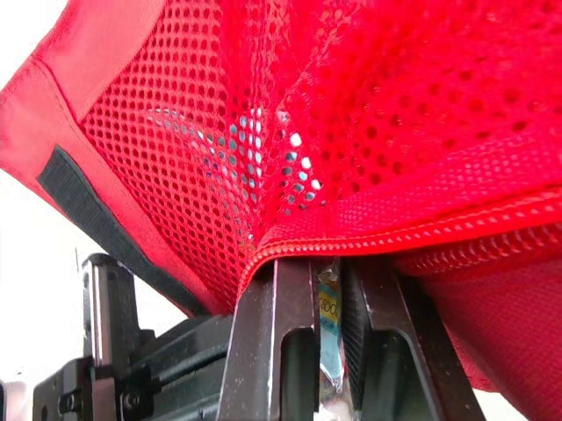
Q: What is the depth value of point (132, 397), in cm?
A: 11.4 centimeters
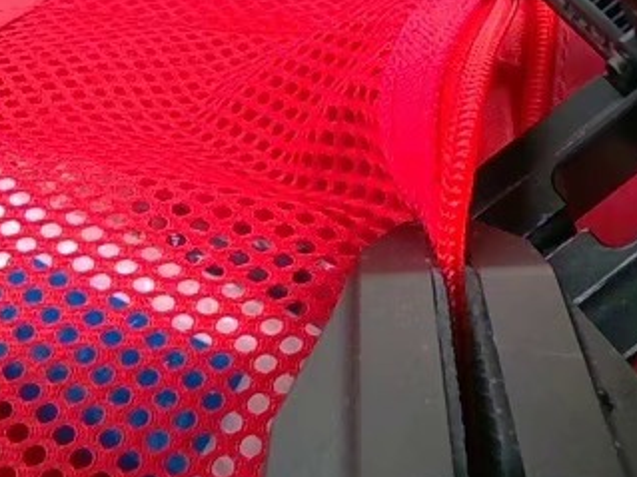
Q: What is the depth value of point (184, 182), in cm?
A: 12.7 centimeters
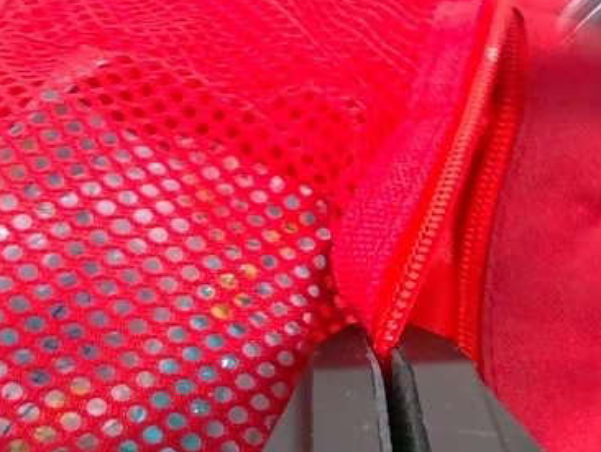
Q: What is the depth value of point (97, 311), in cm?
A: 9.6 centimeters
